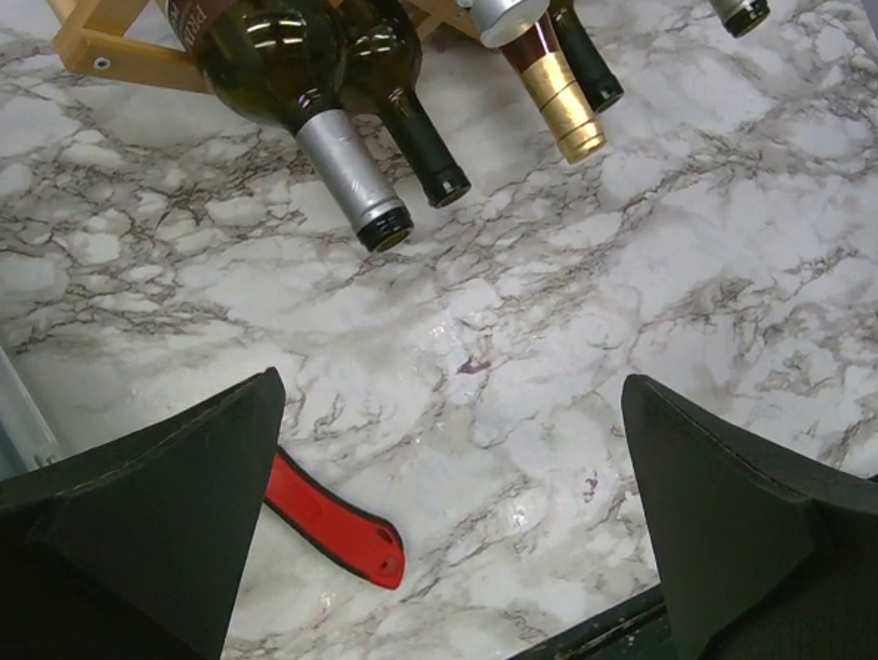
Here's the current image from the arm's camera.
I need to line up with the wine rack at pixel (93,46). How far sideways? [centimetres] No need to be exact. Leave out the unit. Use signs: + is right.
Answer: -16
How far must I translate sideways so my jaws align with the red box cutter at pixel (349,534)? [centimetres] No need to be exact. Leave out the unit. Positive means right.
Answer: -8
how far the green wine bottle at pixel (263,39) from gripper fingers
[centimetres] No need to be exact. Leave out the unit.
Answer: 21
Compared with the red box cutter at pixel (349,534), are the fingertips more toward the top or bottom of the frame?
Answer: top
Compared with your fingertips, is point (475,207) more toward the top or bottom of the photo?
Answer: top
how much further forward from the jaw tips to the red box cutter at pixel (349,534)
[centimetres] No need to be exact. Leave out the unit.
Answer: 5
